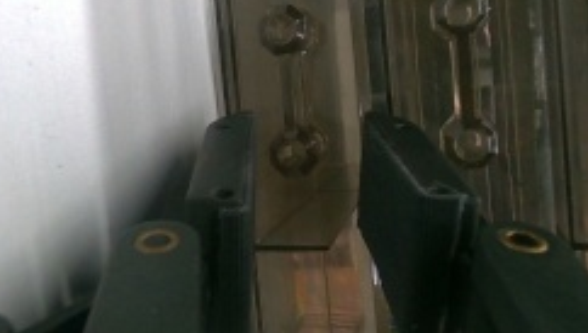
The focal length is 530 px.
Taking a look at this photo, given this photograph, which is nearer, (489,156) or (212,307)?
(212,307)

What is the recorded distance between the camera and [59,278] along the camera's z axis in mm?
68

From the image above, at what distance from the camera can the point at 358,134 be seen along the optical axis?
10.2 centimetres

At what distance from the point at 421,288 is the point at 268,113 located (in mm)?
47

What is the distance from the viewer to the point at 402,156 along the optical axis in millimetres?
81

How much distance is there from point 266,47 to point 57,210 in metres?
0.060

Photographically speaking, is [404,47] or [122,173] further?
[404,47]

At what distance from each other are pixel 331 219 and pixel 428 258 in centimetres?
3.5

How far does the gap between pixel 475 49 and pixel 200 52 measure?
0.187 feet

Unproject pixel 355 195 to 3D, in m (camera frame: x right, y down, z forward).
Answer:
(0.012, 0.005, 0.104)

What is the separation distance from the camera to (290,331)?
114 millimetres

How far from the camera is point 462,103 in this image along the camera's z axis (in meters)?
0.109

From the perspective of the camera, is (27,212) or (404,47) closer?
(27,212)

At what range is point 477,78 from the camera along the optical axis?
10.8 cm

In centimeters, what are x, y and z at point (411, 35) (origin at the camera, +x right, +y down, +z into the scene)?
(2.4, -2.7, 10.9)

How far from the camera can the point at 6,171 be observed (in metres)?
0.060

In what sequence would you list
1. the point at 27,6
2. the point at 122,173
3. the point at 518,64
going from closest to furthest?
the point at 27,6, the point at 122,173, the point at 518,64

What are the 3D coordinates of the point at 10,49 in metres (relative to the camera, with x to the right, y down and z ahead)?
(-0.034, -0.014, 0.060)

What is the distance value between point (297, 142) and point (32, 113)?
0.172 ft

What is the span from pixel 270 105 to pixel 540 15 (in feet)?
0.181

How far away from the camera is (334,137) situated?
0.339ft

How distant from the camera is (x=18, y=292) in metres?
0.059

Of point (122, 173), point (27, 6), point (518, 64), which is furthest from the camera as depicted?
point (518, 64)
